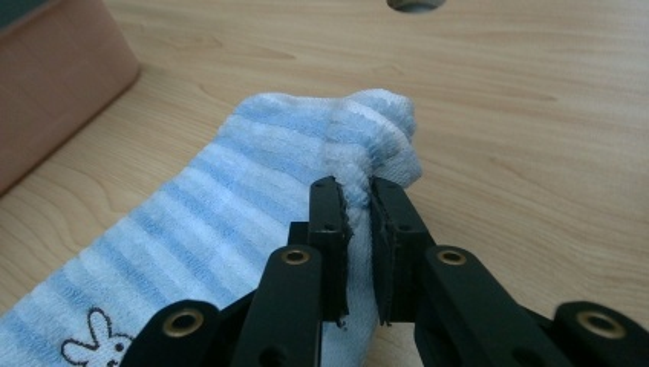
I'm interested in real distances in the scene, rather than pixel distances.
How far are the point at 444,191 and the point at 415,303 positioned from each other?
104 mm

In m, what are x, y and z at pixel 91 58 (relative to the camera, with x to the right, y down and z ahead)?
(-0.162, -0.086, 0.229)

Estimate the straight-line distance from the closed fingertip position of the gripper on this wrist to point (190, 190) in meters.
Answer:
0.082

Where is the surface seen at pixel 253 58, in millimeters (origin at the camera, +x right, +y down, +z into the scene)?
(-56, -98, 263)

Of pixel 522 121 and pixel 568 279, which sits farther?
pixel 522 121

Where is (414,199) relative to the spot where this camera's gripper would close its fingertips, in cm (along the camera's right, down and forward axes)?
(3.7, 0.2, 5.6)

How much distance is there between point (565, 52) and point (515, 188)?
4.72 inches

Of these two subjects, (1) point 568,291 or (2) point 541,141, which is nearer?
(1) point 568,291

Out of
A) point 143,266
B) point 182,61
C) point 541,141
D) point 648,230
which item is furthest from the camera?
point 182,61

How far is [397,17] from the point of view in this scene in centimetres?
26.6

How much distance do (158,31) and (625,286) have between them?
37.9cm

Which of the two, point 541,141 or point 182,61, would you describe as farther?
point 182,61

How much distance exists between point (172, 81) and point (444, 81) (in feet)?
0.667

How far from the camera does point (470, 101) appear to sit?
7.96 inches

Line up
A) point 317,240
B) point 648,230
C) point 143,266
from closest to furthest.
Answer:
point 317,240
point 143,266
point 648,230

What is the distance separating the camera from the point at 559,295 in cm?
13.4

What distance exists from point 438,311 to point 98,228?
19.5 cm

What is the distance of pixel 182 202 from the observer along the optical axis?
14.9cm

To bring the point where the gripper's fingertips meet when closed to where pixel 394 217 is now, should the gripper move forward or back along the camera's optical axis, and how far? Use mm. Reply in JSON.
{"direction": "back", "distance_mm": 31}

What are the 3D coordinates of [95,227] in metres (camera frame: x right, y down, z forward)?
(-0.130, 0.025, 0.189)

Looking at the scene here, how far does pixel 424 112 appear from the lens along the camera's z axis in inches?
7.96

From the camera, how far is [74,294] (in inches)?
4.62

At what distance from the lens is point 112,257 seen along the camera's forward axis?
0.129m

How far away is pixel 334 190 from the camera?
97 mm

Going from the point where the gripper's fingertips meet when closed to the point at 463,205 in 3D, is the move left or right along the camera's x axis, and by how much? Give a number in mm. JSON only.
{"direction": "right", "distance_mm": 59}

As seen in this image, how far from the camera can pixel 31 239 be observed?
0.191 meters

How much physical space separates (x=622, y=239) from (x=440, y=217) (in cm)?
7.5
